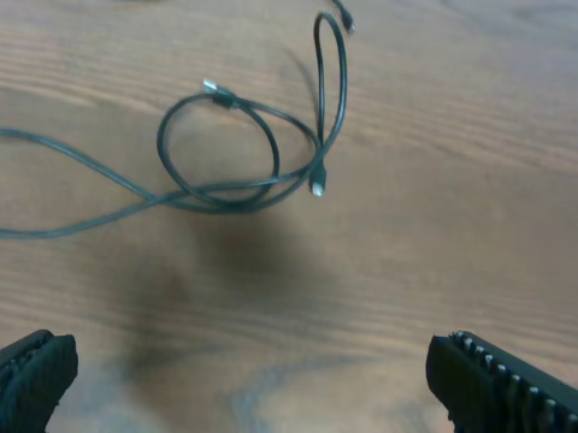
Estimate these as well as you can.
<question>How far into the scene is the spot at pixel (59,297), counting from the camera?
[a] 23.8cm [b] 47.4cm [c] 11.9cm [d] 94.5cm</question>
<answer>[a] 23.8cm</answer>
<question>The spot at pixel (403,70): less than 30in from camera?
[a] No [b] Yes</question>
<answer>[b] Yes</answer>
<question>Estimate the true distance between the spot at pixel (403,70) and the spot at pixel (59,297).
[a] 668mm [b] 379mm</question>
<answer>[b] 379mm</answer>
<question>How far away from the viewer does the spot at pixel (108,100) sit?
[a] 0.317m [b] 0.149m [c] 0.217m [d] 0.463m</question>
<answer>[a] 0.317m</answer>
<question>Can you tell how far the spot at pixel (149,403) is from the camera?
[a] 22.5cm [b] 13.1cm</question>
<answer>[a] 22.5cm</answer>
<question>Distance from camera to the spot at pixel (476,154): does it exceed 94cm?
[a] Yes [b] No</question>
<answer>[b] No</answer>
